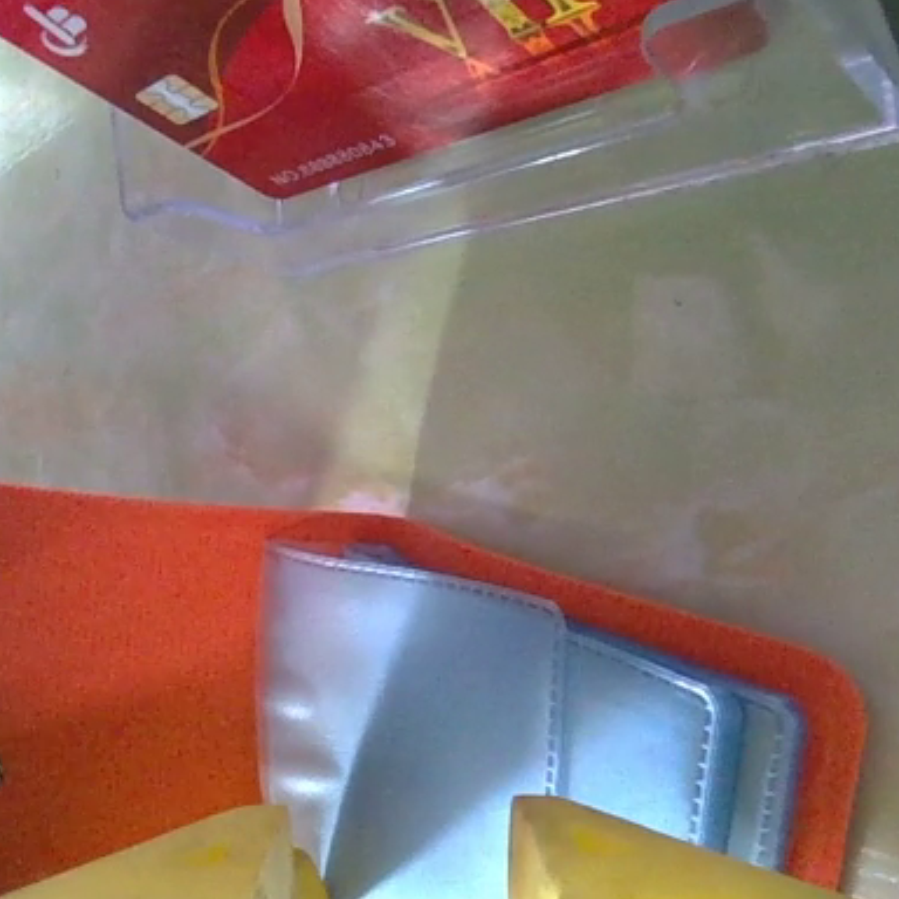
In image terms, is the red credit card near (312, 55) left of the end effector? yes
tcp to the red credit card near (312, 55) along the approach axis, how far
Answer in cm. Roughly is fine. The forward offset of the red credit card near (312, 55) from the gripper's fingertips along the gripper's pointing direction is 6 cm.
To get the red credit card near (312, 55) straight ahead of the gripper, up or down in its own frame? In the tool frame, the vertical direction toward the red credit card near (312, 55) is up.
